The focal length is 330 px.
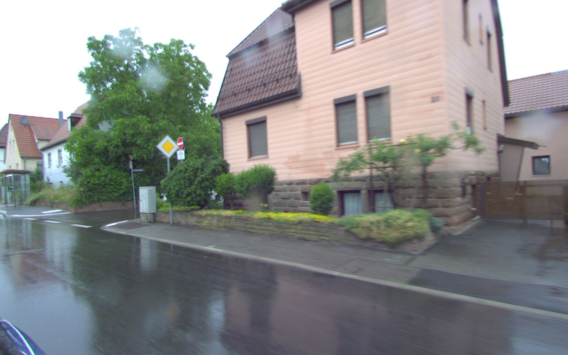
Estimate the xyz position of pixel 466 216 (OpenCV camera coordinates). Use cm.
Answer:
(460, 95, 818)

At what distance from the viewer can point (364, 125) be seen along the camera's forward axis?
9141 millimetres

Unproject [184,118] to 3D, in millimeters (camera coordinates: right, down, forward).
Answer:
(-6840, -3963, 22779)

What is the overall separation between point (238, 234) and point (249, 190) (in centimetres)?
150

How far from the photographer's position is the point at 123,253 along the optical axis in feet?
65.0

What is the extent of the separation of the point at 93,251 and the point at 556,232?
20969mm

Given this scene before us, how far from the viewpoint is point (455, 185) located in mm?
7572

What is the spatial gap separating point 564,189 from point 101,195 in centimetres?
2109

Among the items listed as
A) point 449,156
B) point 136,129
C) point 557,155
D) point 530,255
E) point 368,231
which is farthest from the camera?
point 136,129

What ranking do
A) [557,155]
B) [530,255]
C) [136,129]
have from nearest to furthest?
[530,255] < [557,155] < [136,129]

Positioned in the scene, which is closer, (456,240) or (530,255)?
(456,240)

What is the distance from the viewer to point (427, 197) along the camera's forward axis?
7043 mm

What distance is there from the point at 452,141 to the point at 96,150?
19463 millimetres

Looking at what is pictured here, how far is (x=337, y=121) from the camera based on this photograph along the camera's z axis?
9752mm

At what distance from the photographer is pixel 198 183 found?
10.8 m

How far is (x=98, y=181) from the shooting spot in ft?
63.3

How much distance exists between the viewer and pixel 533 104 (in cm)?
1602

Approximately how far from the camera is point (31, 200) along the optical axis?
2401 cm

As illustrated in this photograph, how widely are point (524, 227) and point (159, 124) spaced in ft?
60.7

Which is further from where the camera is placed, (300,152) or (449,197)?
(300,152)

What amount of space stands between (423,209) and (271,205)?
5.97m

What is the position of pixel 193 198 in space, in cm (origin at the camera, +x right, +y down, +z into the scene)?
(-300, 67, 1089)

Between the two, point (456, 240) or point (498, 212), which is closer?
point (456, 240)
